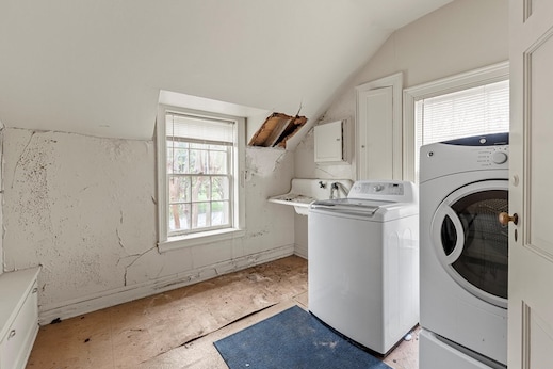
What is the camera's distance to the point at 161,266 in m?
2.68

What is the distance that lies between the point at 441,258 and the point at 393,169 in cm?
124

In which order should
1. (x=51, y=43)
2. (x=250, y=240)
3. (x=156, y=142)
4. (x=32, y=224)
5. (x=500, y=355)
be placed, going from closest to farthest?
(x=500, y=355)
(x=51, y=43)
(x=32, y=224)
(x=156, y=142)
(x=250, y=240)

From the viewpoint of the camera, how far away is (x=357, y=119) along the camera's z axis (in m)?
2.71

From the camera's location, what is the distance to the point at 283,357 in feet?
5.60

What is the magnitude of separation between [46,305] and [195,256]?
1.21 m

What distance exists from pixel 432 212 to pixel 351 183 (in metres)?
1.53

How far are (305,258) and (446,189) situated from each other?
8.16 ft

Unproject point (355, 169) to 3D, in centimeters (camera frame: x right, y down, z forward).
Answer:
(92, -18, 281)

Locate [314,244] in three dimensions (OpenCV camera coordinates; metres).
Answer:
(0.32, 0.48, 2.03)

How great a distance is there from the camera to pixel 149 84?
2086 millimetres

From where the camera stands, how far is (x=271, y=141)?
3333mm

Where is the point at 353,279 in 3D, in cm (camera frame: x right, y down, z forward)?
(55, 66, 174)

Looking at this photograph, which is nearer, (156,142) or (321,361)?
(321,361)

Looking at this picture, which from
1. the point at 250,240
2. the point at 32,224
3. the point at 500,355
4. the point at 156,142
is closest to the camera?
the point at 500,355

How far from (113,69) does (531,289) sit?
2.54 metres

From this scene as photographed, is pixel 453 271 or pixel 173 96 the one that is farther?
pixel 173 96

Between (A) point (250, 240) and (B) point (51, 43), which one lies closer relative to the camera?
(B) point (51, 43)

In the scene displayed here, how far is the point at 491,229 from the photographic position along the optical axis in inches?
46.9

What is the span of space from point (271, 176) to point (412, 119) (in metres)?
1.88

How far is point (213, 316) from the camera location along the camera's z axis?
7.27 feet

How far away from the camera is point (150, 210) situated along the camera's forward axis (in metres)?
2.63

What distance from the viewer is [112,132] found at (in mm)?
2370
